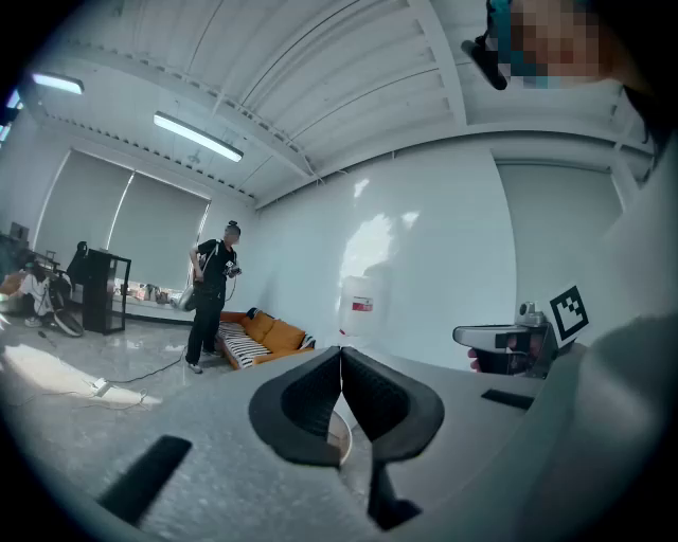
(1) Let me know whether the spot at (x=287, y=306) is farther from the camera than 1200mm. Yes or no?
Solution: yes
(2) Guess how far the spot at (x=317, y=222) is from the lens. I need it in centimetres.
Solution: 203.8cm.
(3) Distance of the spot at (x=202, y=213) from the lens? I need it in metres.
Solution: Somewhere near 2.579m.
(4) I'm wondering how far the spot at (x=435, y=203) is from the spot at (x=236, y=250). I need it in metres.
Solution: I'd say 3.546m.
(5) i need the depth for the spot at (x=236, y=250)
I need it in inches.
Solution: Approximately 120.6in.
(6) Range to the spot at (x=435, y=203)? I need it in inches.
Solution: 46.4in.
